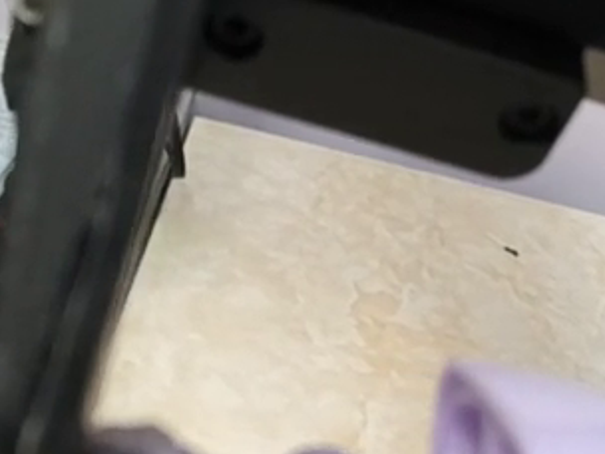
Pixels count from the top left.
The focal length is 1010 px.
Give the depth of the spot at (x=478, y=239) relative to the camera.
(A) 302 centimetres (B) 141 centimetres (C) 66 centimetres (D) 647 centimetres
(C) 66 centimetres

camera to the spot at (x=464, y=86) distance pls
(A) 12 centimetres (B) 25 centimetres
(A) 12 centimetres

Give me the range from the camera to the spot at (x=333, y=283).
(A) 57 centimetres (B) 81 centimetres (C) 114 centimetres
(A) 57 centimetres

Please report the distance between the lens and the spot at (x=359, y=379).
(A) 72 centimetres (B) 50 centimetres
(B) 50 centimetres

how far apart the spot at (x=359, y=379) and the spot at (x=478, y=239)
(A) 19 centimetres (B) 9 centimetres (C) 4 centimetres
(A) 19 centimetres

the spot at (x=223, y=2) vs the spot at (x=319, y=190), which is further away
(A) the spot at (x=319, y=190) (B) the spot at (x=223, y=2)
(A) the spot at (x=319, y=190)

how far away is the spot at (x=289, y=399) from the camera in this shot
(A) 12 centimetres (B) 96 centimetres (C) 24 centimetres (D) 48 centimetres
(D) 48 centimetres

